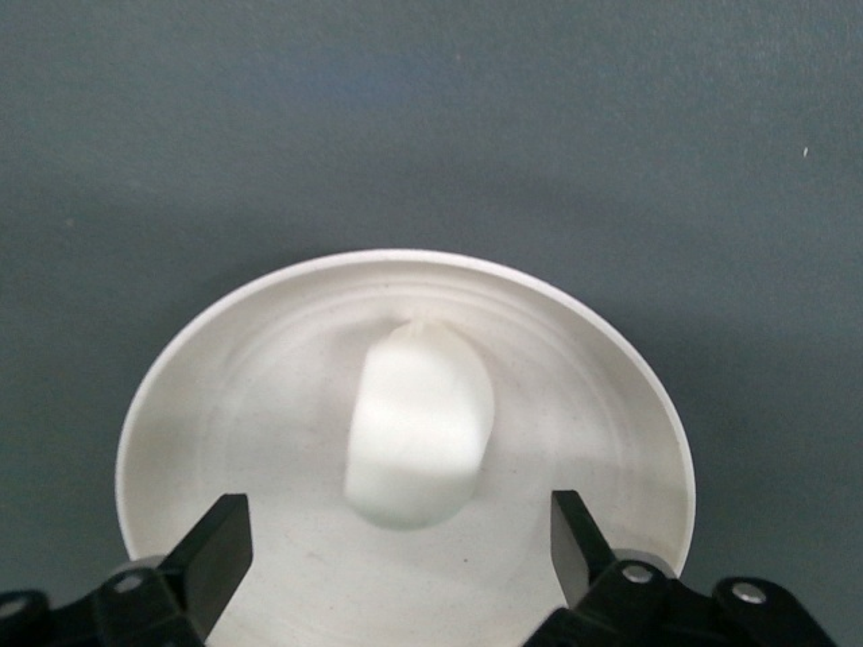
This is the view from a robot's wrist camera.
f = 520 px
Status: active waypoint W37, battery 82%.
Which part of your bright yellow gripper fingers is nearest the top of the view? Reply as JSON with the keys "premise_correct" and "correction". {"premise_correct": false, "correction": "The gripper fingers are black, not bright yellow."}
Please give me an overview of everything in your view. A smooth, rounded white item that looks like a bun rests on an off-white round dish, which sits on a plain dark grey-blue surface. The two black fingers of your gripper reach in from the bottom left and bottom right, open on either side.
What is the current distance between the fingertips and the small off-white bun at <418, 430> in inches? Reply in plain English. The fingertips are 1.3 inches from the small off-white bun at <418, 430>.
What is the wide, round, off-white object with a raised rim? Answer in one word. Plate
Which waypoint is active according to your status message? The active waypoint is W37.
